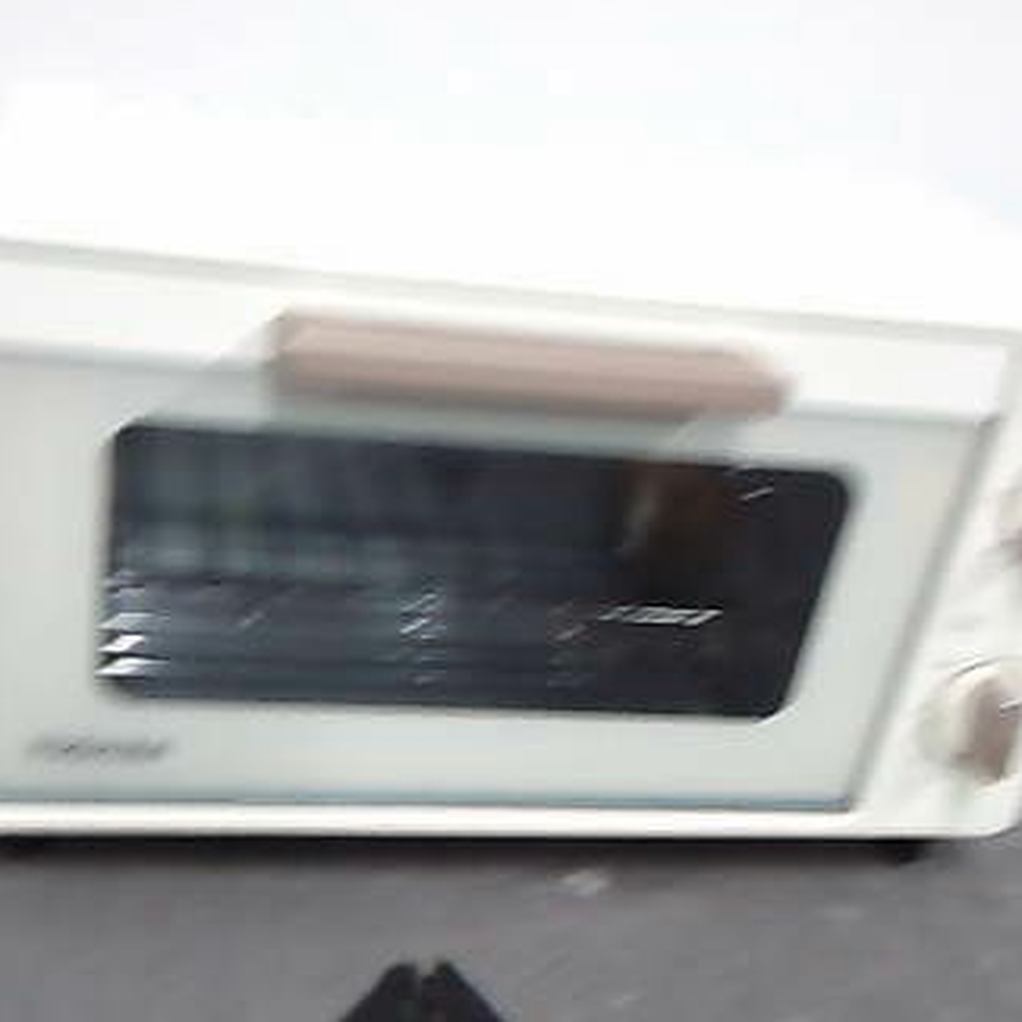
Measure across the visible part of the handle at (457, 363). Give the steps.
Actual size ≈ 13.4 cm
Edge pixels: (274, 348), (788, 392)
Apparent size = √((788 - 274)² + (392 - 348)²) = 516 px
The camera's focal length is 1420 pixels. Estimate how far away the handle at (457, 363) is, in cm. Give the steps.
Distance = focal length × actual size / apparent size = 1420 × 13.4 / 516 = 36.9 cm
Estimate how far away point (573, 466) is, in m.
0.404
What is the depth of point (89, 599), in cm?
39.9
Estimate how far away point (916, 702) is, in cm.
46.8
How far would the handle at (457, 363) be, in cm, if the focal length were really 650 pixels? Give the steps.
Distance = focal length × actual size / apparent size = 650 × 13.4 / 516 = 16.9 cm
